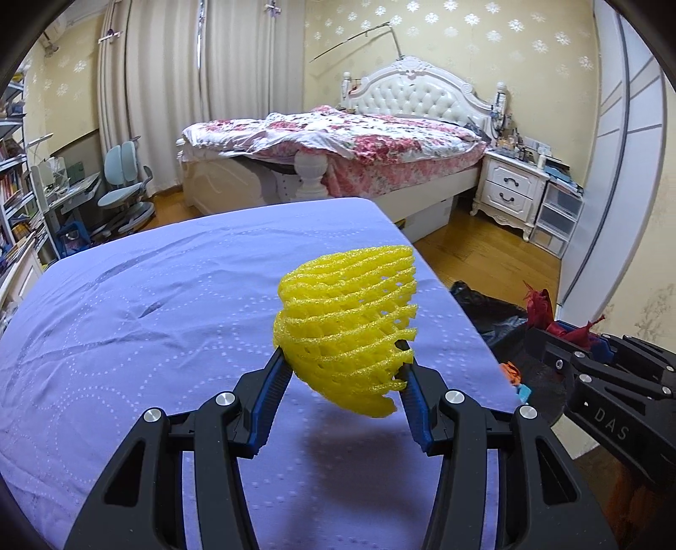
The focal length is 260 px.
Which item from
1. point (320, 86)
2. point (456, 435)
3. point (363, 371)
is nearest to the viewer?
point (456, 435)

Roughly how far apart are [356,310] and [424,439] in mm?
52

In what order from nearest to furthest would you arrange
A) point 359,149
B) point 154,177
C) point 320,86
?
point 359,149
point 154,177
point 320,86

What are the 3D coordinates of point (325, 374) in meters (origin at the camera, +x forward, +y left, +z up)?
(0.094, 0.005, -0.034)

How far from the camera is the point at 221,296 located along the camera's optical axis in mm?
249

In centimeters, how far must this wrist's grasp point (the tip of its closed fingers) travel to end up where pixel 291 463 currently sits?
8.2

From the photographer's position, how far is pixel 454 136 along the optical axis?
4.354ft

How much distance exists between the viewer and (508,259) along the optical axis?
1389 millimetres

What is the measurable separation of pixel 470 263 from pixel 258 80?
2905mm

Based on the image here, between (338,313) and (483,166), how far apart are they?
2038 mm

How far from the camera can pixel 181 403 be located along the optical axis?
155mm

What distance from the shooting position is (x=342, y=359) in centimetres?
9.1

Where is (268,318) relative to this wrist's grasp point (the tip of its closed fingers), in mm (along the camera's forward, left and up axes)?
(97, 64, 4)

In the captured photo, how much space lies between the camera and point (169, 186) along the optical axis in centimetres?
222.3

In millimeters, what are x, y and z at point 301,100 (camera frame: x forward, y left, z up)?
(2722, 492, 2391)

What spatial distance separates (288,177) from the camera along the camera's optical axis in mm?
813

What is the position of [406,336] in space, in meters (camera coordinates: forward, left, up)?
(0.098, -0.026, -0.020)

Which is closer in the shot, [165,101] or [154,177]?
[165,101]

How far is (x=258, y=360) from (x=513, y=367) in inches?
16.50

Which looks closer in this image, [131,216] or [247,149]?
[247,149]

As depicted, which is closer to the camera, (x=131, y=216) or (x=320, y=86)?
(x=131, y=216)

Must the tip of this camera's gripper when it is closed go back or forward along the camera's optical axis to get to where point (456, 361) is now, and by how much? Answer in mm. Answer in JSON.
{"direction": "forward", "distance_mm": 56}

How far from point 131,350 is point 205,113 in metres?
2.905

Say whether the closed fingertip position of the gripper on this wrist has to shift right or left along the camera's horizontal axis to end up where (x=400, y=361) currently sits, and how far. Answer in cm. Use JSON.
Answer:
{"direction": "right", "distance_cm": 2.3}

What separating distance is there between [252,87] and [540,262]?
326.1 centimetres

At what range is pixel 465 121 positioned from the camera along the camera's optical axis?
5.693ft

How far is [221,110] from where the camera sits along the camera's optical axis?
2.129 metres
